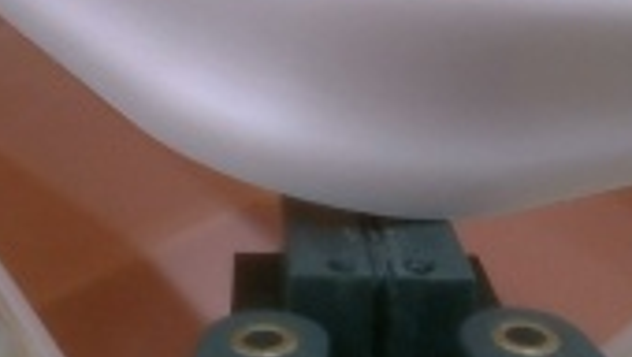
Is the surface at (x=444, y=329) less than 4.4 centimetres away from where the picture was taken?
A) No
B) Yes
A
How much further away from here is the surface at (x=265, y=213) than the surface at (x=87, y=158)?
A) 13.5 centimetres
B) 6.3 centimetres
B
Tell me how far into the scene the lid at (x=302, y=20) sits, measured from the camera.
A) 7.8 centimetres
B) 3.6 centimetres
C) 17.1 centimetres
A
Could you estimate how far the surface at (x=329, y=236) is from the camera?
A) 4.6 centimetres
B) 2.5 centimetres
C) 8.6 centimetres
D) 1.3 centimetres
C
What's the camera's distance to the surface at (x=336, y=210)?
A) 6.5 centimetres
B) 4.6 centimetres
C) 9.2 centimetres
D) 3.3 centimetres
C
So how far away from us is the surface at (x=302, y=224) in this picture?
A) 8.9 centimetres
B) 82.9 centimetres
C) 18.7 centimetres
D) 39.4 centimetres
A
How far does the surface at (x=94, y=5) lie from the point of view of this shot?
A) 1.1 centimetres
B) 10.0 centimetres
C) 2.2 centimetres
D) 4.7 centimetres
B
